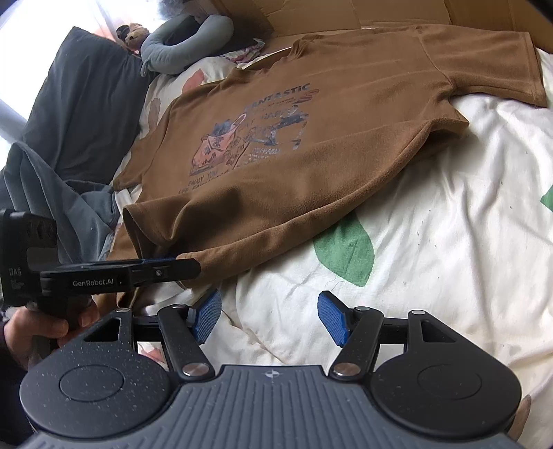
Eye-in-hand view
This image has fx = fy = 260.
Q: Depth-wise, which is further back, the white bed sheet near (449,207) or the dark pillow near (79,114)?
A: the dark pillow
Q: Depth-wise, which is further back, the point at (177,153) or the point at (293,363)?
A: the point at (177,153)
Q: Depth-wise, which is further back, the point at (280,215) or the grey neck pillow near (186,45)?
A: the grey neck pillow near (186,45)
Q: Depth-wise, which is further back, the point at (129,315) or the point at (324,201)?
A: the point at (324,201)
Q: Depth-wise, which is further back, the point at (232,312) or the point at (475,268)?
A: the point at (232,312)
